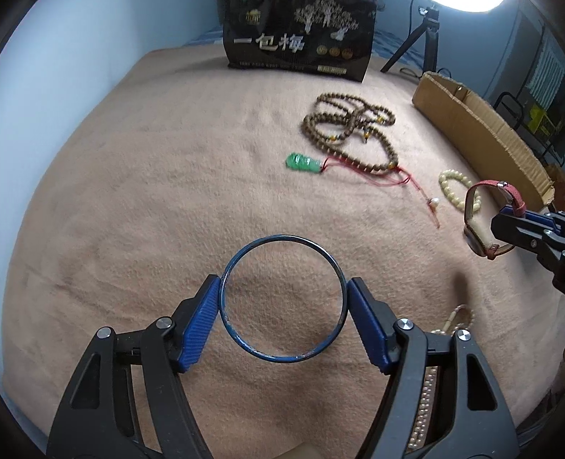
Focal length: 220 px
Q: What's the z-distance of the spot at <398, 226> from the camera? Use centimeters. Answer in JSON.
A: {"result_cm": 15.7}
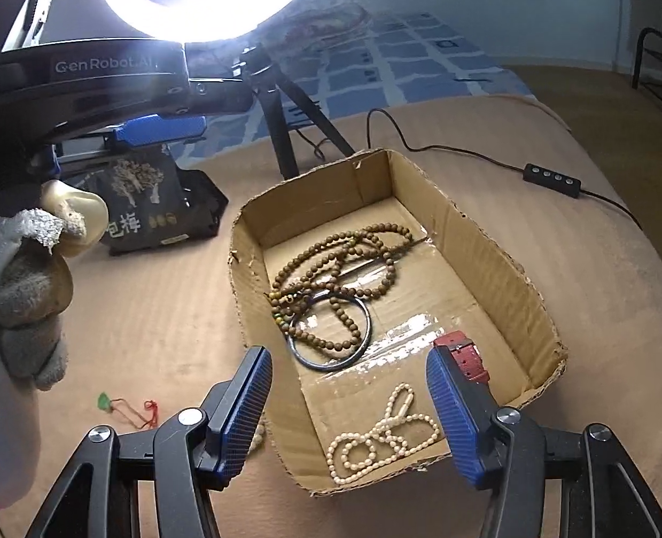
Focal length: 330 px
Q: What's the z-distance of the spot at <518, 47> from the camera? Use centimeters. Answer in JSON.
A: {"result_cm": 115.7}
